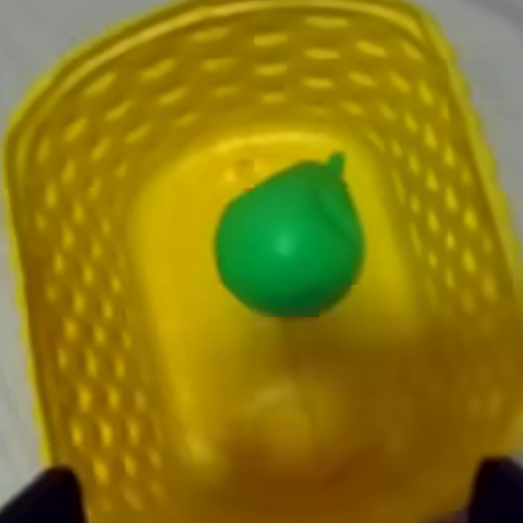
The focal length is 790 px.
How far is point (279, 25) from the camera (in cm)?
30.4
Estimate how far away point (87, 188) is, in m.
0.334
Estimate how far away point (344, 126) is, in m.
0.367
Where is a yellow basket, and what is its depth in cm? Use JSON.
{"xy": [63, 172], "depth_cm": 31.5}
